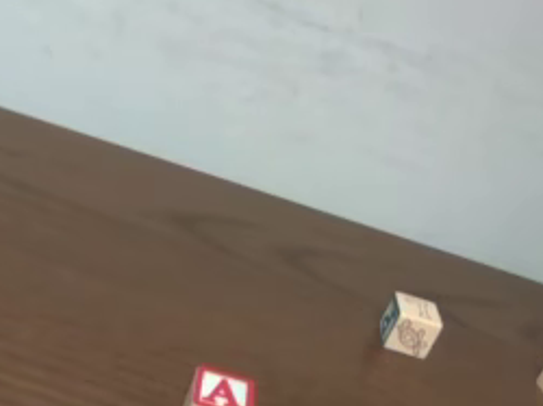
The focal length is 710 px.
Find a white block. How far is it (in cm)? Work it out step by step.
Position in the image: (409, 326)
Endpoints: (382, 316), (438, 334)
Span in the image = √((438 - 382)² + (334 - 316)²) = 59 px
Actual span ≈ 3.8 cm
Distance from the camera = focal length · actual span / span in the image = 710 · 3.8 / 59 = 45.7 cm
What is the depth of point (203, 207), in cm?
56.1
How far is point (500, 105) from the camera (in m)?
0.603
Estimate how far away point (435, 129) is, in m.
0.615
